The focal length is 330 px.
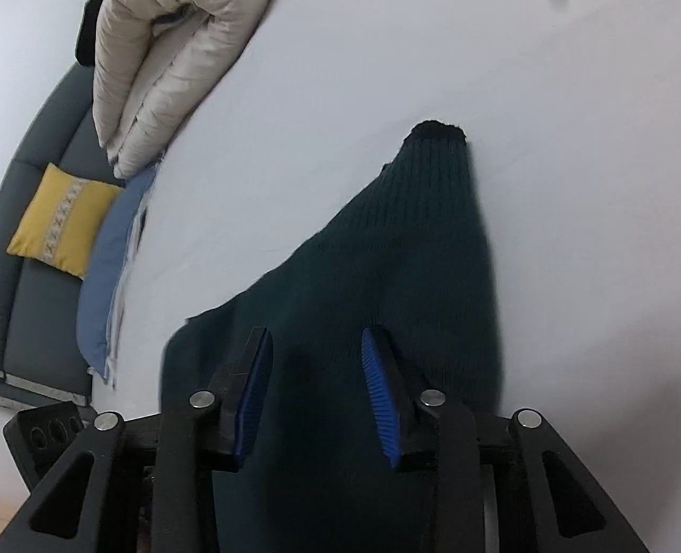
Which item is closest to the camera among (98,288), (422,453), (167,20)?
(422,453)

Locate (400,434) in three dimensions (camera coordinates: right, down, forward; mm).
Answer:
(16, 41, 77)

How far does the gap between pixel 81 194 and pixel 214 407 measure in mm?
1421

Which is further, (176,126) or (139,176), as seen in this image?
(139,176)

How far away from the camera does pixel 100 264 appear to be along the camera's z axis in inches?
32.81

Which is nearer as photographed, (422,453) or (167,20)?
(422,453)

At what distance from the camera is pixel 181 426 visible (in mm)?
71

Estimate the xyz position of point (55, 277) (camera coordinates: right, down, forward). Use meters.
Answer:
(-1.112, 0.027, 0.922)

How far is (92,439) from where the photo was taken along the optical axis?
0.062 m

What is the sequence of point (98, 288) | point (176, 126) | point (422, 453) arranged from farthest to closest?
point (98, 288), point (176, 126), point (422, 453)

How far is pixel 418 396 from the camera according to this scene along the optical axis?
8.8cm

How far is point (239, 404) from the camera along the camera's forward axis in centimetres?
8.5

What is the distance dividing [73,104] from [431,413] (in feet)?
6.276

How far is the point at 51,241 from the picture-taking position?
2.842 feet

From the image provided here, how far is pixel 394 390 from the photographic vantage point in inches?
3.58

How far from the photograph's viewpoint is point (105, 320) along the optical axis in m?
0.748

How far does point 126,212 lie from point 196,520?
104.8 centimetres

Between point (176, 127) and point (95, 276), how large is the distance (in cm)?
58.5

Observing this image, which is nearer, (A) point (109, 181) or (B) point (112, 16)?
(B) point (112, 16)

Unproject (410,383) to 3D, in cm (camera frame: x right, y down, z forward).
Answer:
(2.2, 3.2, 9.4)

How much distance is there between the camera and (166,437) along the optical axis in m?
0.066

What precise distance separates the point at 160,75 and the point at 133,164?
324 millimetres

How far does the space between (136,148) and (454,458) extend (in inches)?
33.85
